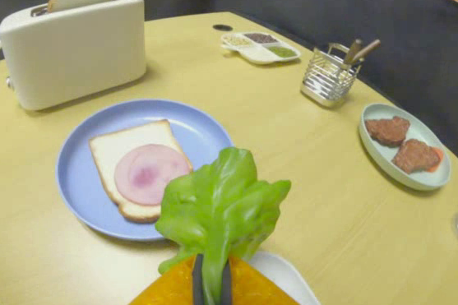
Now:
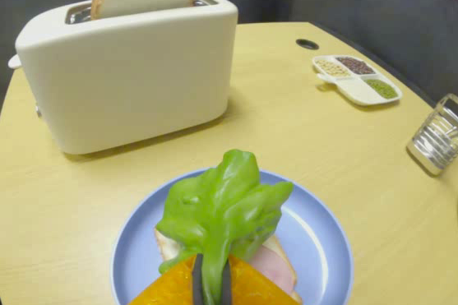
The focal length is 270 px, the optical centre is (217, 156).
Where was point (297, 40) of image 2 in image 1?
[214, 25]
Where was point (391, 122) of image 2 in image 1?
[289, 74]
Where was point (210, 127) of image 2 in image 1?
[133, 85]
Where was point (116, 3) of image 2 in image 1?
[64, 2]
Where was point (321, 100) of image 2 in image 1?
[226, 63]
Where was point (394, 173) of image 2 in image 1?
[287, 107]
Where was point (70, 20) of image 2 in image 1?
[33, 15]
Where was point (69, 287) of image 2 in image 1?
[29, 198]
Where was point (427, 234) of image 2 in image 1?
[324, 149]
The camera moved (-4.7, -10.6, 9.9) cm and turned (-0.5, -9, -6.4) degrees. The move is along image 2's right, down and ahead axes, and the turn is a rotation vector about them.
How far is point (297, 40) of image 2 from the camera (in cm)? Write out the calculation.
In image 1: (214, 25)
Lens distortion: too large to triangulate
Depth by eye ≈ 56.3 cm
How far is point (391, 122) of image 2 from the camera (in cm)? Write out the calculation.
In image 1: (289, 74)
Lens distortion: too large to triangulate
Depth by eye ≈ 38.3 cm
